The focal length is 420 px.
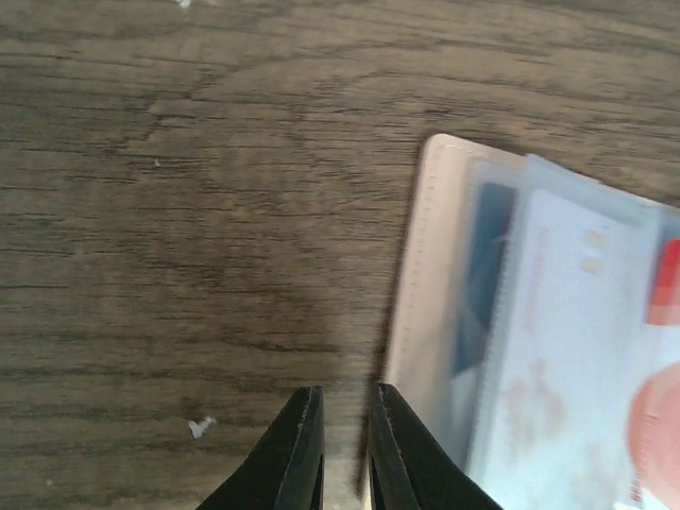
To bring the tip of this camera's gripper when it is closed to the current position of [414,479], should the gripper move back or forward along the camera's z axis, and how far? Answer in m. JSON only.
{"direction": "back", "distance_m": 0.040}

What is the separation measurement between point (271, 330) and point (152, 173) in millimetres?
48

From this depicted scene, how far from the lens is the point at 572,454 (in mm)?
115

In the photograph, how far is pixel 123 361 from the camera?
98mm

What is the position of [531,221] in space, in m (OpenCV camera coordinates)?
(0.050, -0.010, 0.110)

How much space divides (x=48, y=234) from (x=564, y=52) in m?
0.153

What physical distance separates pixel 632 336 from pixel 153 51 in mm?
153

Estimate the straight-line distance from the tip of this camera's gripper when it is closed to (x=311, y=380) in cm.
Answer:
1.7

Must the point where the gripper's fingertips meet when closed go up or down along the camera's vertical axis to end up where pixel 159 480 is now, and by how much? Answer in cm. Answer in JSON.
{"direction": "down", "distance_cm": 1.9}

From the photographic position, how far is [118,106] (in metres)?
0.097

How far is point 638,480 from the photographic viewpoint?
123mm

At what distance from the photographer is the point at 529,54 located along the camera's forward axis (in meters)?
0.126

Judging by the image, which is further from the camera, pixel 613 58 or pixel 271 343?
pixel 613 58

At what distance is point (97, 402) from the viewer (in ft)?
0.316

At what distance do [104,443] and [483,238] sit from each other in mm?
108

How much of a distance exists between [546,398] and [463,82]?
0.092m

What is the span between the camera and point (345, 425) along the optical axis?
0.111 meters

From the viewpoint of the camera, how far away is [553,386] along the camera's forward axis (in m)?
0.112

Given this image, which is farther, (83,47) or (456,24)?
(456,24)

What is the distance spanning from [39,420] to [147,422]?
0.89 inches

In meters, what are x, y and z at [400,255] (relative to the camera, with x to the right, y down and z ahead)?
(0.015, -0.001, 0.115)

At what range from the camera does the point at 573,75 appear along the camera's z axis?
13.0cm

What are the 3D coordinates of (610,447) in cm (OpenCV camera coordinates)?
(7.7, 5.5, 12.0)

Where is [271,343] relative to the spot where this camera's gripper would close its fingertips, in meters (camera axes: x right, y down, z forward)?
(-0.019, -0.013, 0.011)
